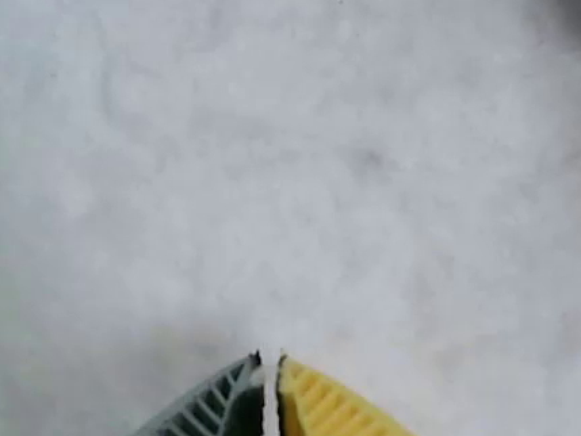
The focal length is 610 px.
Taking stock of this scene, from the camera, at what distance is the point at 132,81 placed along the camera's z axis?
6.46 inches

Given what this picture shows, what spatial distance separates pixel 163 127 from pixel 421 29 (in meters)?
0.072

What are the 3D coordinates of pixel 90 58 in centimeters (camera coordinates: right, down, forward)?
(-5.3, -4.2, 16.8)

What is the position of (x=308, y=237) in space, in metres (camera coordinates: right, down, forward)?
(0.004, 0.005, 0.148)

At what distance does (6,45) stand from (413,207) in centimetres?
11.7

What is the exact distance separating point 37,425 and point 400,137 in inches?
4.46

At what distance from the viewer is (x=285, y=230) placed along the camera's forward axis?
0.149 m

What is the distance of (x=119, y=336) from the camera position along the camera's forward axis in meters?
0.146

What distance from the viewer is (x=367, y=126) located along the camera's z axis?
0.516ft

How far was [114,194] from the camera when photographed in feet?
0.515

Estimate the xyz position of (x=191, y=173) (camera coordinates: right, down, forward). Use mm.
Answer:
(-25, -11, 155)

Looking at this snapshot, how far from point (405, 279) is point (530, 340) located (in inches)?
1.29

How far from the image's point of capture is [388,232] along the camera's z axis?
0.485 feet

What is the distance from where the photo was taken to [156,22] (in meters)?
0.168

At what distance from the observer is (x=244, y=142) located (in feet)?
0.511

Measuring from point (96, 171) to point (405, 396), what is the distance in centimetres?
9.5

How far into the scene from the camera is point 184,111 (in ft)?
0.522

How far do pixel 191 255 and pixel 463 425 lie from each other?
0.075m
